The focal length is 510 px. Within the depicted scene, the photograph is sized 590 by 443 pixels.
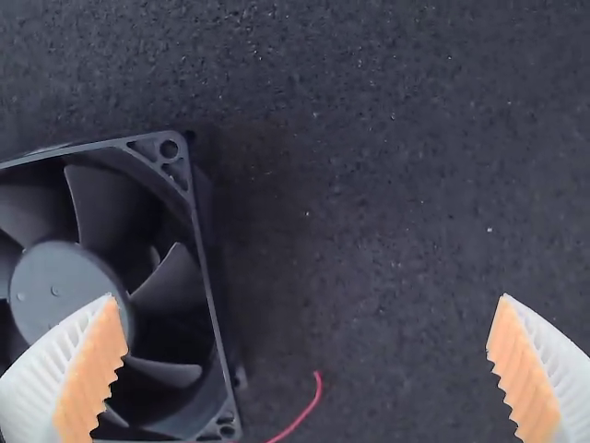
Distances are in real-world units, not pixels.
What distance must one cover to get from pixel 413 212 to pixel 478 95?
0.04 metres

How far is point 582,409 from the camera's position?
84 mm

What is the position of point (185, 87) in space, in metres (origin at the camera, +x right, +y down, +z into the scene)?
(-0.035, -0.044, 0.145)

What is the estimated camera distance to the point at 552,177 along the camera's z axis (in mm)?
156

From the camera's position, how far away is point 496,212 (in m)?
0.16

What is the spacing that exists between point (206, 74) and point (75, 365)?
92mm

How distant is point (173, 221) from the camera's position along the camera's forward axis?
13.2 cm

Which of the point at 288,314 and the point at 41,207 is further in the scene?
the point at 288,314

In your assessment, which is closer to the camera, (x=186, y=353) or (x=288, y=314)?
(x=186, y=353)

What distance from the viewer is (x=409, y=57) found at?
14.4 cm

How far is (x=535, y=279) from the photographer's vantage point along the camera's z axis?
0.17 m

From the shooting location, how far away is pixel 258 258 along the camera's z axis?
16.0 cm

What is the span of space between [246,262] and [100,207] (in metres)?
0.05

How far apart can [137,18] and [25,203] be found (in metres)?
0.07

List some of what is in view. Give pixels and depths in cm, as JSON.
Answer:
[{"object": "fan", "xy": [102, 278], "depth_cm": 13.0}]

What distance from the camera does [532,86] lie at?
0.15 m

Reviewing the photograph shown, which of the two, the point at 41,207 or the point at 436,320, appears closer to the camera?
the point at 41,207

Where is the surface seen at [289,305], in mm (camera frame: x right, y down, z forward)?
(-4, 24, 164)
